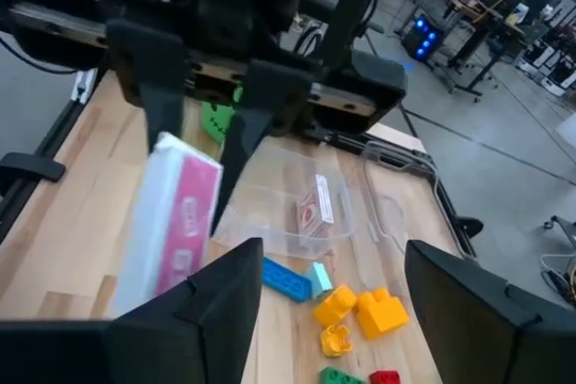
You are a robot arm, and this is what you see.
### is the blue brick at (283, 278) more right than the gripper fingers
no

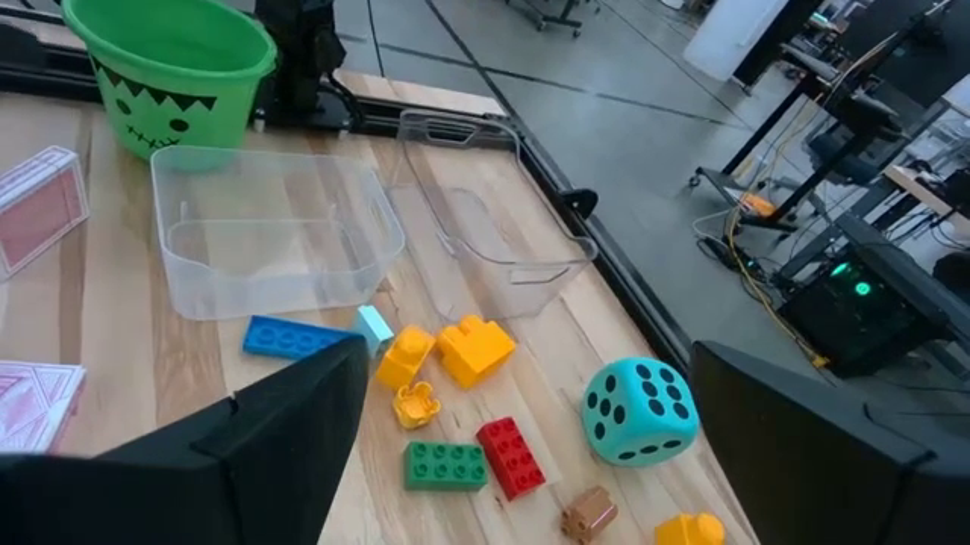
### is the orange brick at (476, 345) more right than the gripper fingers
no

